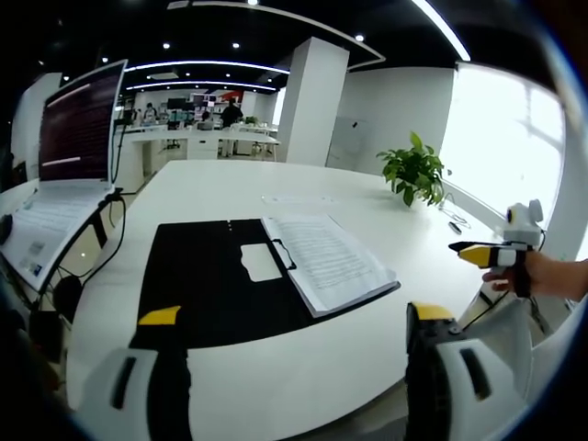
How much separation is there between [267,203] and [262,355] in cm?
46.3

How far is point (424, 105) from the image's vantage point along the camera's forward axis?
77.43 inches

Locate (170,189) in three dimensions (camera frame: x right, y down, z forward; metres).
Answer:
(-0.444, -0.109, 0.574)

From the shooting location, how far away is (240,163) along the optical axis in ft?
3.257

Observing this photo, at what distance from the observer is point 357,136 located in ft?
10.103

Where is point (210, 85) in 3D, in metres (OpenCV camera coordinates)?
(-2.958, -4.672, 5.030)

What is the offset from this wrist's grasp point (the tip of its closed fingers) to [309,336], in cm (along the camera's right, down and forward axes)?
(1.5, 10.9, 12.7)

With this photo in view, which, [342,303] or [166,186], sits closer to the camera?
[342,303]

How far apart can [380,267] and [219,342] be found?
1.139 ft

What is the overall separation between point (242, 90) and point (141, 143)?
17.273 ft

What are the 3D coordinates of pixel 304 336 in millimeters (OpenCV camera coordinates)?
(12, 166, 241)

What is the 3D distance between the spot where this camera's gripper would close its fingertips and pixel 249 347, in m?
0.158

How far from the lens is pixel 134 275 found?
0.249 m

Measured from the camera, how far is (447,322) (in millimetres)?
64

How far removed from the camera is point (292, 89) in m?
2.589

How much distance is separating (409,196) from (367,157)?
8.134 feet

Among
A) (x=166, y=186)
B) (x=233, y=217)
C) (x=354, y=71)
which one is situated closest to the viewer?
(x=233, y=217)

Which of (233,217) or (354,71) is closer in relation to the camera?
(233,217)

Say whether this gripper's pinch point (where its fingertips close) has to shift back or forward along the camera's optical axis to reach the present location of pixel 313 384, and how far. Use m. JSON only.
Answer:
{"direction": "forward", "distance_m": 0.060}

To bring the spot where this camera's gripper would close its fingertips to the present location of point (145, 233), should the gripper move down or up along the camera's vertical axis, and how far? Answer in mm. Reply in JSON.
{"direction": "up", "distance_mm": 28}

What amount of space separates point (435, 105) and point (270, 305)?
9.975 ft

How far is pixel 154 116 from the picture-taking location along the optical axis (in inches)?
150.23

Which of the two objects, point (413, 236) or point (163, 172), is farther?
point (163, 172)

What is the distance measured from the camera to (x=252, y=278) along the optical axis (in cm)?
32.0

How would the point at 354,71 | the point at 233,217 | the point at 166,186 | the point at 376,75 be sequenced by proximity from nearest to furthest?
the point at 233,217
the point at 166,186
the point at 376,75
the point at 354,71

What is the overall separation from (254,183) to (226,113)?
13.221ft

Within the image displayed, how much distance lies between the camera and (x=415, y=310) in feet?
0.280
